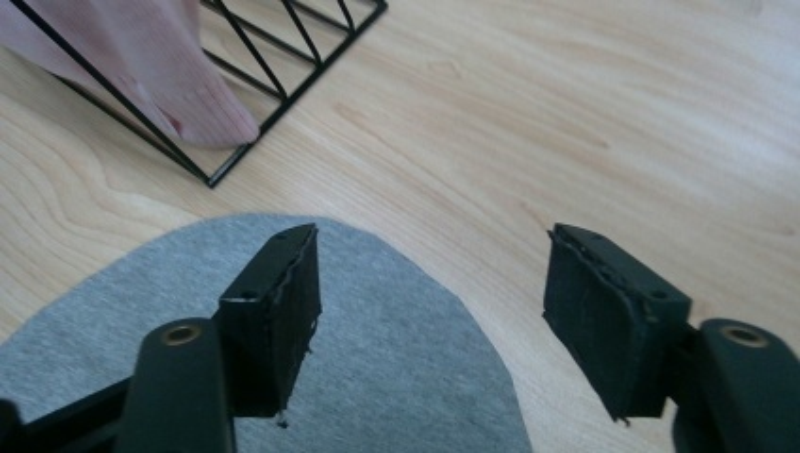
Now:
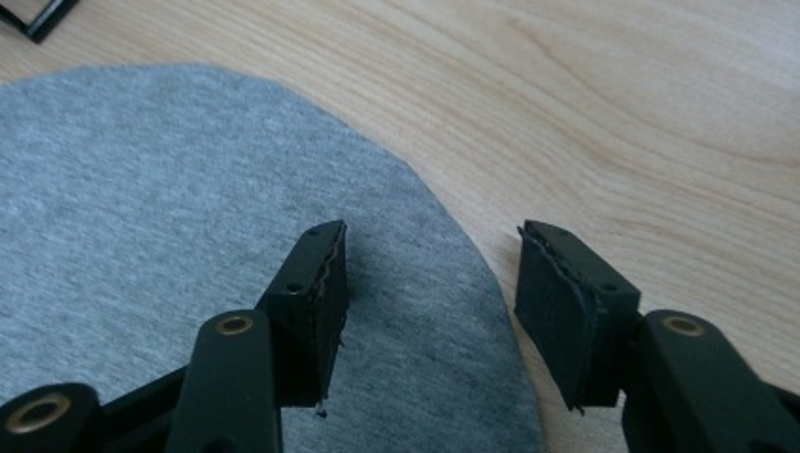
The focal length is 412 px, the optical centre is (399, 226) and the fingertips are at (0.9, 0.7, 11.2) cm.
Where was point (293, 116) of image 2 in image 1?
[389, 261]
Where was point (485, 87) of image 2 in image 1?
[504, 247]
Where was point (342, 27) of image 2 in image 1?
[415, 198]
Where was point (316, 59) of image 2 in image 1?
[398, 218]
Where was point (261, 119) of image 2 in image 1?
[369, 262]
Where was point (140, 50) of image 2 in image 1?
[280, 199]
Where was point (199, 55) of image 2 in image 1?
[320, 208]
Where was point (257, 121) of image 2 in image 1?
[366, 263]
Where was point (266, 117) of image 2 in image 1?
[372, 261]
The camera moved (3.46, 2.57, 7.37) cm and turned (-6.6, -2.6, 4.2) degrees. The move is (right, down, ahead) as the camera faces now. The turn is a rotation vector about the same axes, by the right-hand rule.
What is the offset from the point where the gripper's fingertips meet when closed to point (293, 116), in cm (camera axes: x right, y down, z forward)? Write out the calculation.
Match in image 1: (389, 261)
Lens distortion: small
With the camera's turn undone = (389, 261) rotated by (6.6, 2.6, -4.2) degrees = (409, 213)
Parallax in x = 409 - 293 = 116 px
Pixels from centre = 409 - 399 = 10 px
Depth = (focal length × move right - pixels from centre × move ahead) / parallax = (412 × 3.46 - 10 × 7.37) / 116 = (1425.52 - 73.7) / 116 = 1351.82 / 116 = 11.7 cm
Right of the camera = (x - centre x) × depth / focal length = (293 - 399) × 11.7 / 412 = -3.0 cm
Down from the camera = (y - centre y) × depth / focal length = (116 - 226) × 11.7 / 412 = -3.1 cm
Offset = (right, down, depth) - fingertips = (-3.0, -3.1, 11.7) - (0.9, 0.7, 11.2) = (-3.9, -3.8, 0.5) cm
Between the fingers? no
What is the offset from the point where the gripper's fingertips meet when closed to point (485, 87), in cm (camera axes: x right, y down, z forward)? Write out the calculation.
Match in image 1: (504, 247)
Lens distortion: small
With the camera's turn undone = (504, 247) rotated by (6.6, 2.6, -4.2) degrees = (524, 191)
Parallax in y = 191 - 87 = 104 px
Pixels from centre = 191 - 226 = -35 px
Depth = (focal length × move down - pixels from centre × move ahead) / parallax = (412 × 2.57 - (-35) × 7.37) / 104 = (1058.84 - (-257.95)) / 104 = 1316.79 / 104 = 12.7 cm
Right of the camera = (x - centre x) × depth / focal length = (485 - 399) × 12.7 / 412 = 2.7 cm
Down from the camera = (y - centre y) × depth / focal length = (87 - 226) × 12.7 / 412 = -4.3 cm
Offset = (right, down, depth) - fingertips = (2.7, -4.3, 12.7) - (0.9, 0.7, 11.2) = (1.8, -5.0, 1.5) cm
Between the fingers? no
